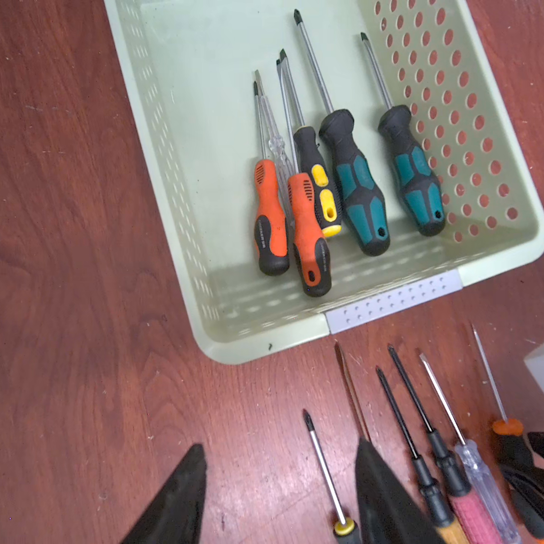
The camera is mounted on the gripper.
Query: Horizontally in the camera view, the space between the orange-and-black screwdriver at column 270, row 223 and the teal-and-black screwdriver at column 418, row 187 lies on which side of the orange-and-black screwdriver at column 270, row 223, right or left?
Result: right
Query: If the image is given a quarter turn clockwise, would the orange-and-black screwdriver at column 270, row 223 end up above or below the teal-and-black screwdriver at column 418, row 187?
Result: above
